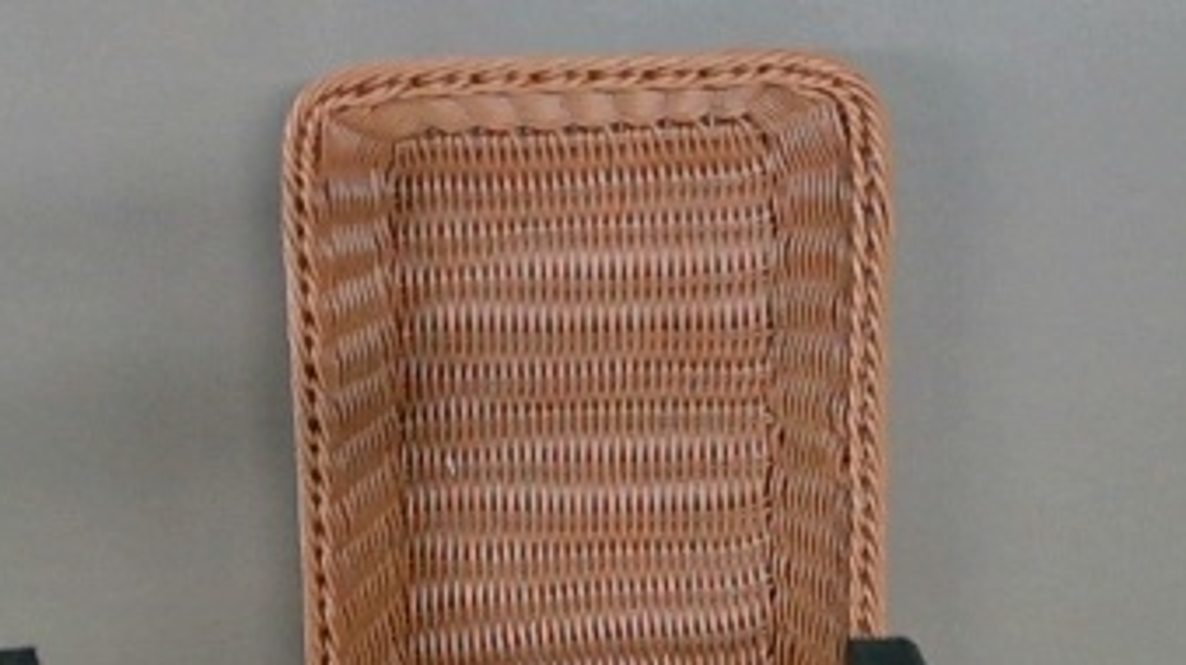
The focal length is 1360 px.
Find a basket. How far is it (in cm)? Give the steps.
Location: (586, 281)
Edges: (301, 457), (878, 442)
Size in pixels = √((878 - 301)² + (457 - 442)²) = 577 px
Real size ≈ 23.9 cm
Depth = focal length · real size / size in pixels = 1360 · 23.9 / 577 = 56.3 cm
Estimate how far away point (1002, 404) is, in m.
0.608
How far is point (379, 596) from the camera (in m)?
0.608
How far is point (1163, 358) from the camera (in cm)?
60.3
